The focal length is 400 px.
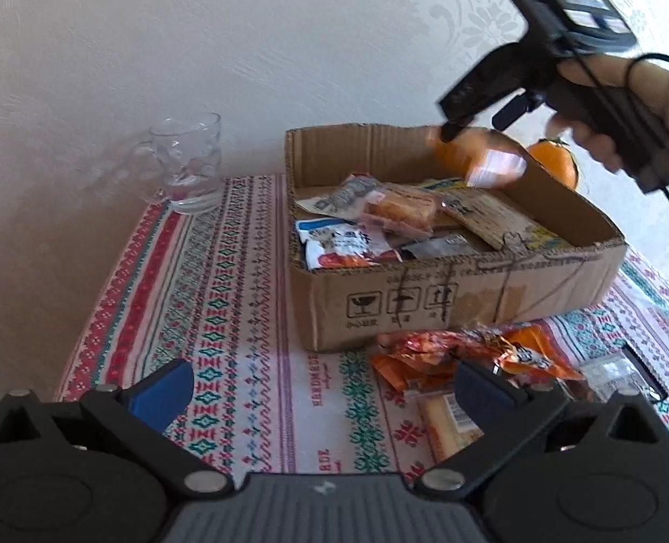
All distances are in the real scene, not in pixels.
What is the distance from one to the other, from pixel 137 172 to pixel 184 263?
0.652 ft

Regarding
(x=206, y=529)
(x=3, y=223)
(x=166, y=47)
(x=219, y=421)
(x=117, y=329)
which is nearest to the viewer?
(x=206, y=529)

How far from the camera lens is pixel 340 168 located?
44.6 cm

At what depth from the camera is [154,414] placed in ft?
0.35

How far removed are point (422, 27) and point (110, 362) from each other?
47.0 centimetres

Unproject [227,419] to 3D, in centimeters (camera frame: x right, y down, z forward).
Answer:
(-6.3, 8.8, 22.2)

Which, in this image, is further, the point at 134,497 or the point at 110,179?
the point at 110,179

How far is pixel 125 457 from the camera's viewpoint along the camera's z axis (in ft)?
0.22

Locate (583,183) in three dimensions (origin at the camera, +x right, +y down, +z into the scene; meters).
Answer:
(0.411, -0.144, 0.563)

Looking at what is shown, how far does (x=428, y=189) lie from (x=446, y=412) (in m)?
0.26

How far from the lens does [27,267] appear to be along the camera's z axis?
0.50 metres

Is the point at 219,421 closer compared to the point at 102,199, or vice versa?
the point at 219,421

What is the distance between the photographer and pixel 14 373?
24.43 inches

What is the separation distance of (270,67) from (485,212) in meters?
0.28

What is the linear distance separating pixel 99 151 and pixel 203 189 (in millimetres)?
169

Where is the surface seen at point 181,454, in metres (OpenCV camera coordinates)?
(-0.029, 0.035, 0.067)

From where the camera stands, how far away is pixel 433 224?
1.204 ft

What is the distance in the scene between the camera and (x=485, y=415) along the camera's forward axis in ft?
0.36

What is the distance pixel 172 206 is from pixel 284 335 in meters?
0.23

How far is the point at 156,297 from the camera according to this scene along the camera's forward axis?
30.8cm

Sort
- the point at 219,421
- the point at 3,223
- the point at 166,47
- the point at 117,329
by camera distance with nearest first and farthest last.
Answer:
1. the point at 219,421
2. the point at 117,329
3. the point at 166,47
4. the point at 3,223

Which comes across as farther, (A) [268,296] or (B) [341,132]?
(B) [341,132]

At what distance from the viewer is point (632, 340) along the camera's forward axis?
0.27m
